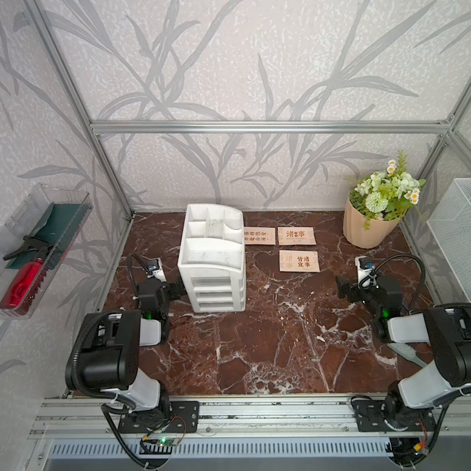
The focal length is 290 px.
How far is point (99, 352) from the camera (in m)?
0.471
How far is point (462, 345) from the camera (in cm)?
47.8
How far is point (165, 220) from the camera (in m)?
1.200
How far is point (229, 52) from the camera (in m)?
0.814
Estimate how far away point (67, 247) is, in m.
0.702
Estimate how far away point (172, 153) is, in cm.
106.6
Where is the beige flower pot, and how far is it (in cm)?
(355, 233), 103.9 cm
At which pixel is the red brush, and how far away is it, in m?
(24, 290), 0.591 m
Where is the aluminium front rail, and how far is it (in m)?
(314, 417), 0.763 m
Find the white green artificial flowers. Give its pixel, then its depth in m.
(387, 194), 0.842 m
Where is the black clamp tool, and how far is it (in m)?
(43, 247), 0.667 m
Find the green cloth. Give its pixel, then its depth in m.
(57, 228), 0.744 m
